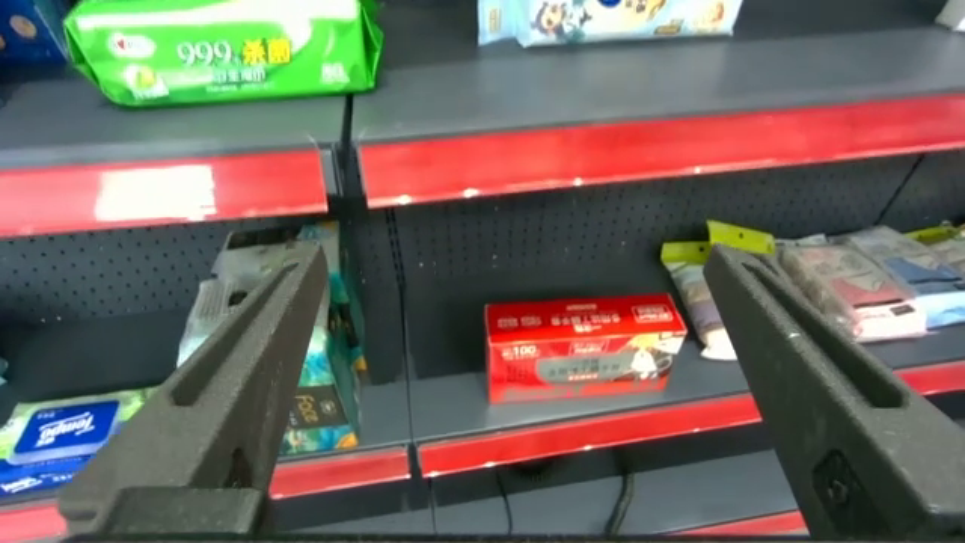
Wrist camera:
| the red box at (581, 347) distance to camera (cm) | 59.0 |
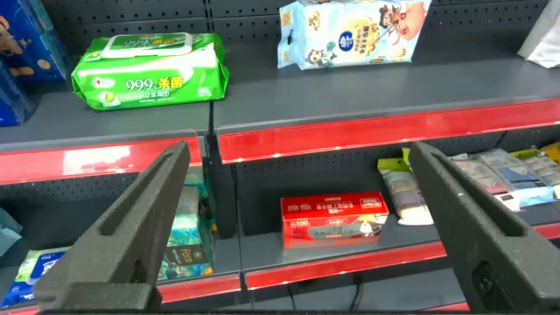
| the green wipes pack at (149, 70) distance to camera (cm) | 38.7 |
